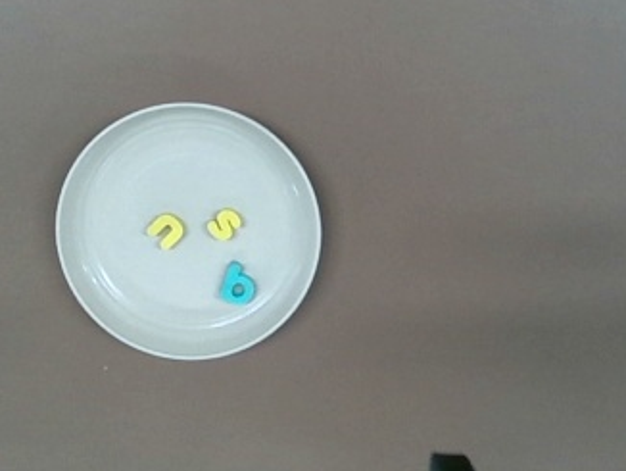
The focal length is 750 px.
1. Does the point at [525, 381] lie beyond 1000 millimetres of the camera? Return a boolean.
false
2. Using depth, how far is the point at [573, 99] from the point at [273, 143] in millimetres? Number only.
225
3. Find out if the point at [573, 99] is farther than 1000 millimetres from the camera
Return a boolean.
false
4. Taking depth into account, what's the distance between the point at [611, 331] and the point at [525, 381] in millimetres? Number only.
78
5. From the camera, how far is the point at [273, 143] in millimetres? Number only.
546
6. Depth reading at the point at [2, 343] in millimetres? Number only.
594
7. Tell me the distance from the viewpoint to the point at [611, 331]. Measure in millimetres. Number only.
607
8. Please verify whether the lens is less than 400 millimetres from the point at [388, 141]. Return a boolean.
false
